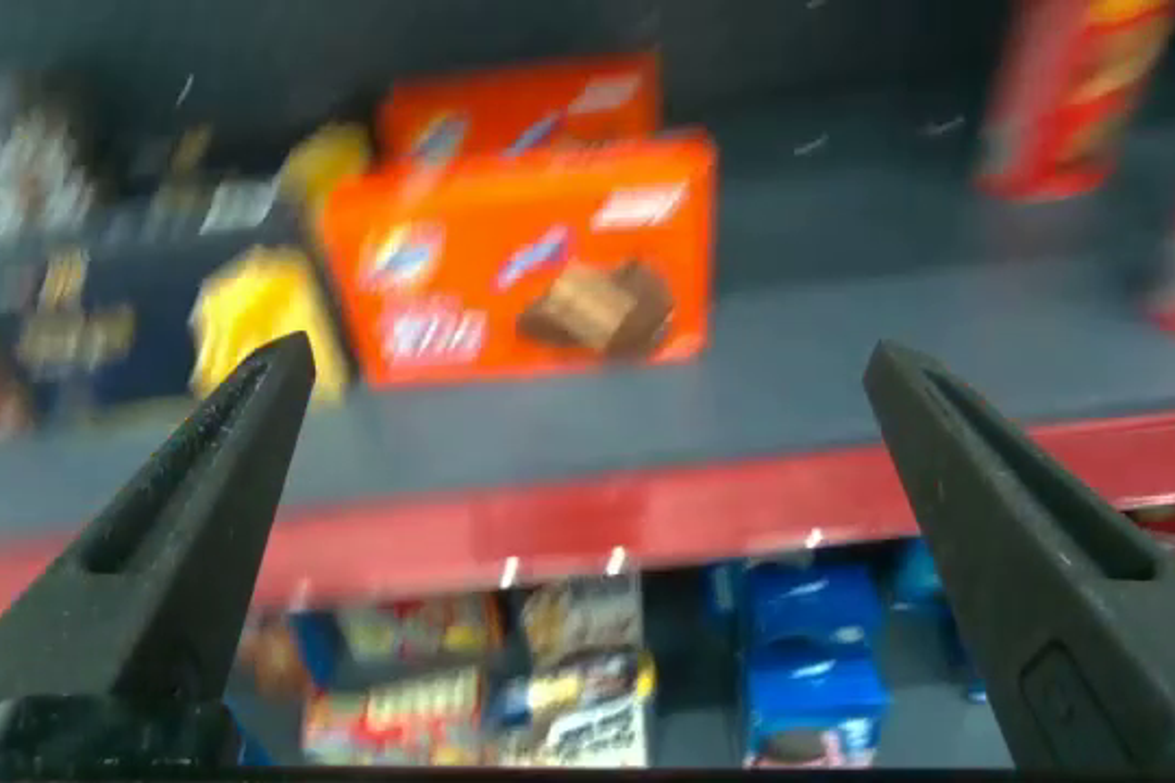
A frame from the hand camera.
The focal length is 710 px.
Input: Determine the length of the orange box at pixel (521, 264). Report lengths in cm.
Output: about 17.4 cm
Input: I need the width of the orange box at pixel (521, 264). Report lengths in cm.
Output: about 10.4 cm
Input: What's the distance between the red chip can at pixel (1086, 44) and the orange box at pixel (521, 264) (cm)?
Output: about 36.2 cm
Input: What's farther from the viewpoint: the orange box at pixel (521, 264) or the red chip can at pixel (1086, 44)?
Output: the red chip can
